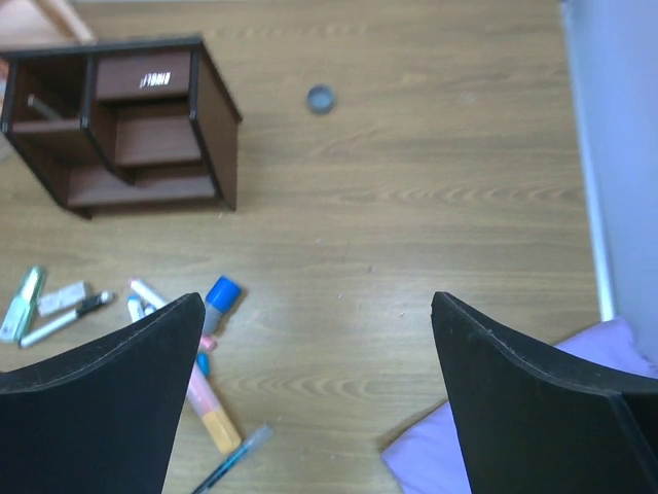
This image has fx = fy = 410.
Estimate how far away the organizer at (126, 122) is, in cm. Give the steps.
Real span ~ 16.3 cm
Edges: (116, 42), (125, 205)
Apparent span = sqrt((125 - 116)**2 + (205 - 42)**2) = 163 px
Distance = focal length * real span / apparent span = 410 * 16.3 / 163 = 41.0 cm
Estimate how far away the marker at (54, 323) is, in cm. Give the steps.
Real span ~ 11.4 cm
Edges: (19, 343), (111, 292)
Apparent span = sqrt((111 - 19)**2 + (343 - 292)**2) = 105 px
Distance = focal length * real span / apparent span = 410 * 11.4 / 105 = 44.5 cm
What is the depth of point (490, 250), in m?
0.451
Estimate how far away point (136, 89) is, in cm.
37.6
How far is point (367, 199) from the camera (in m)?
0.474
